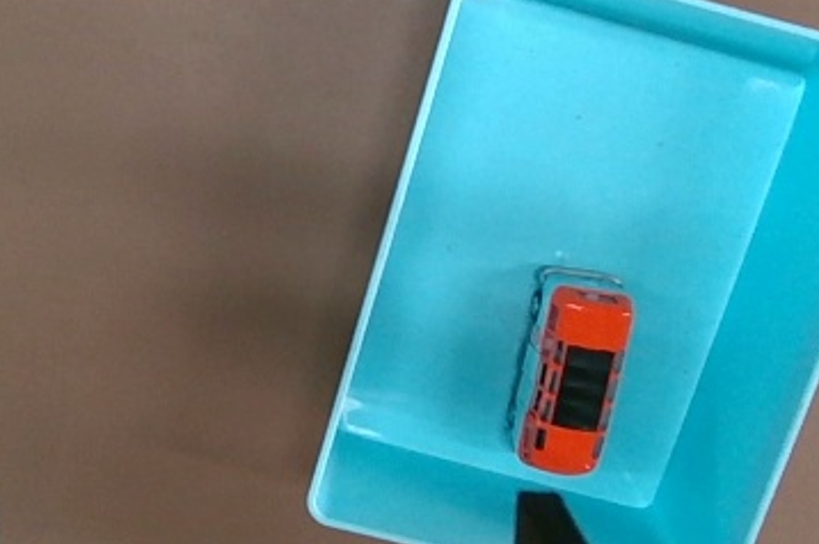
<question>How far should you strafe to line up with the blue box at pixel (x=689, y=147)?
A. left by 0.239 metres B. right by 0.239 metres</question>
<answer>B.</answer>
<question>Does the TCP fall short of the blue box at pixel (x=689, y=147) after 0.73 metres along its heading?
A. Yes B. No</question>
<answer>B.</answer>
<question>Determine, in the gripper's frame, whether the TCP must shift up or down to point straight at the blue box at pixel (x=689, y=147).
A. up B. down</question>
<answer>A.</answer>
